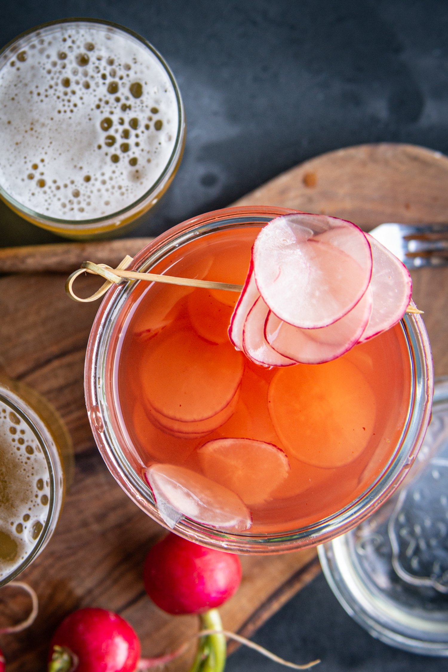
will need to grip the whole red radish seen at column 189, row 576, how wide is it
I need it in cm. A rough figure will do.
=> 4 cm
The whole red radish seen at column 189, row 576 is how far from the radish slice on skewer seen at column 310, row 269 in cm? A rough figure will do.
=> 14 cm
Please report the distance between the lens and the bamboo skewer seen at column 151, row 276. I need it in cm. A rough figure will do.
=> 22 cm
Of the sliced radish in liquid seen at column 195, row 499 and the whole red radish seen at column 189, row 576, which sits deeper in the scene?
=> the whole red radish
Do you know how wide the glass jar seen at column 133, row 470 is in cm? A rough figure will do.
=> 11 cm
